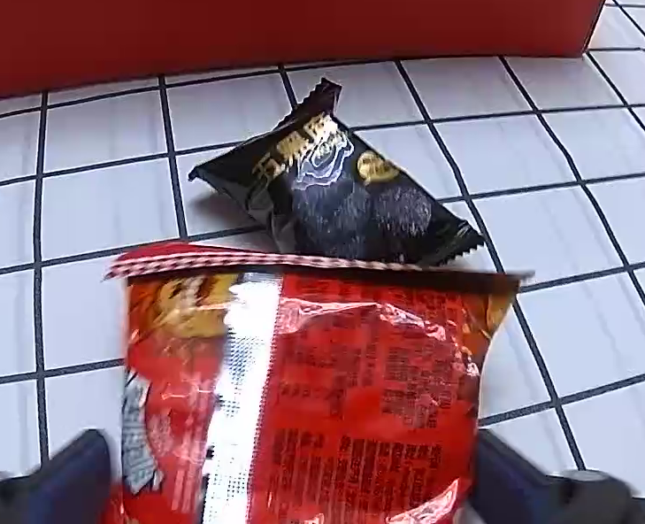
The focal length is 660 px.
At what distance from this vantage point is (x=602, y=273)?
0.207 meters

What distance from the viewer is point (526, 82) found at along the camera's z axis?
0.857ft

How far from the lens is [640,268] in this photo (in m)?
0.209

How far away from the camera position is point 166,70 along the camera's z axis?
0.808 feet

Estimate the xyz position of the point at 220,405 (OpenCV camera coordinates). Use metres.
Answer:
(-0.020, 0.029, 0.129)

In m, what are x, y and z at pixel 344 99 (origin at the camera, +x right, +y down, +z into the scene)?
(0.009, -0.061, 0.246)

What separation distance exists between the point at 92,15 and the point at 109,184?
63 mm

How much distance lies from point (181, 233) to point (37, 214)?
5.1 cm

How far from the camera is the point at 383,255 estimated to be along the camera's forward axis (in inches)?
6.98

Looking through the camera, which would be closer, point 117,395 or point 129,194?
point 117,395

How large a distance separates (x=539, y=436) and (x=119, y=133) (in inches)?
6.83

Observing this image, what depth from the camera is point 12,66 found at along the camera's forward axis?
226mm

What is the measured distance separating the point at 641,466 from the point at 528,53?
179 millimetres

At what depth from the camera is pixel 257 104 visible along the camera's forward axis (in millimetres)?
241

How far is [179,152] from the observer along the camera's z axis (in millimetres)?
225

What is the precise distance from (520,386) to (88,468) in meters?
0.120

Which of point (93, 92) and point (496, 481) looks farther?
point (93, 92)

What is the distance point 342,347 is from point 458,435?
0.099 feet

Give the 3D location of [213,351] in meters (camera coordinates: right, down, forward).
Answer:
(-0.022, 0.018, 0.133)

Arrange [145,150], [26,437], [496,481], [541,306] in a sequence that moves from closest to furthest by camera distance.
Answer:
1. [496,481]
2. [26,437]
3. [541,306]
4. [145,150]

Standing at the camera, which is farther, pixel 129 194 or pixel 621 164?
pixel 621 164

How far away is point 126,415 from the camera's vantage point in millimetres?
130

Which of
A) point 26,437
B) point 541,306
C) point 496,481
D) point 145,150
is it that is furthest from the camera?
point 145,150
